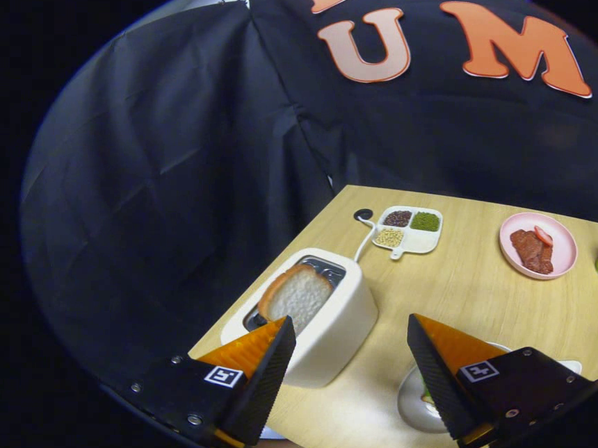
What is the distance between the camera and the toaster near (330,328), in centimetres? 23.3 cm
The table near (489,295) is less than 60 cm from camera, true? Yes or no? yes
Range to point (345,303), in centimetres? 24.9 cm
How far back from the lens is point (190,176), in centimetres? 73.6 cm
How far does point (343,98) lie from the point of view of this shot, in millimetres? 724 mm
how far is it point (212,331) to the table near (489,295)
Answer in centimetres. 60.1 cm
